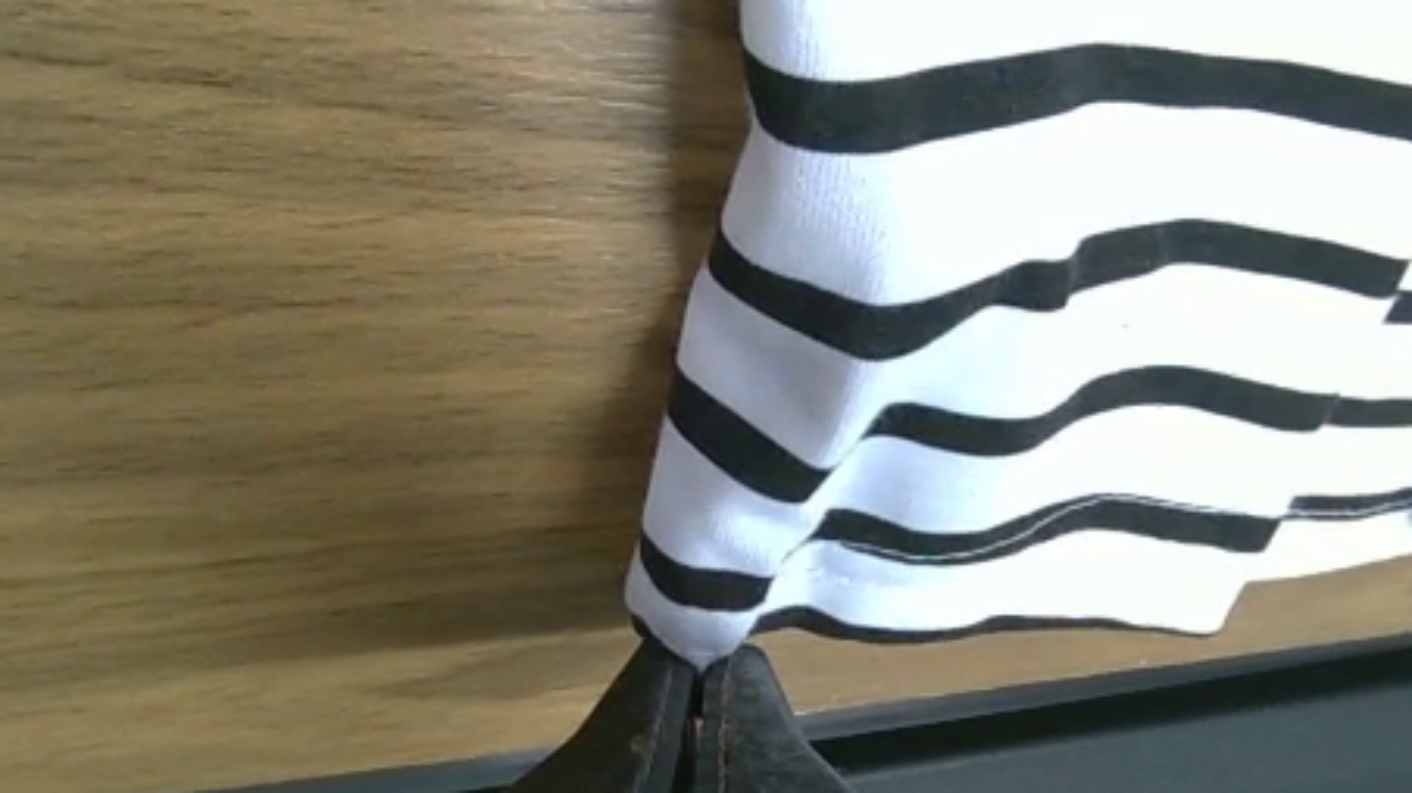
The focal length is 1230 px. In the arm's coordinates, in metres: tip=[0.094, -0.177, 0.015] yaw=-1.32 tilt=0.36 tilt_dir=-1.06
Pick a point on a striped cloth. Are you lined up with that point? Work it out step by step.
Striped cloth: at (1219, 123)
Spot straight below the gripper: (678, 607)
Offset right in the image ~ 0.052 m
Offset up in the image ~ 0.063 m
Image right, in the arm's axes = (cos(yaw), sin(yaw)) = (cos(-1.32), sin(-1.32)) = (0.248, -0.969)
Image up, in the arm's axes = (-sin(yaw), cos(yaw)) = (0.969, 0.248)
Move = offset right * image right + offset up * image up = 0.052 * (0.248, -0.969) + 0.063 * (0.969, 0.248) = (0.074, -0.035) m
Goal = tip + move = (0.094, -0.177) + (0.074, -0.035) = (0.168, -0.212) m
Distance to move = sqrt(0.074**2 + (-0.035)**2) = 0.082 m
Lined up (within 0.02 m)? 0.082 >= 0.02, so no
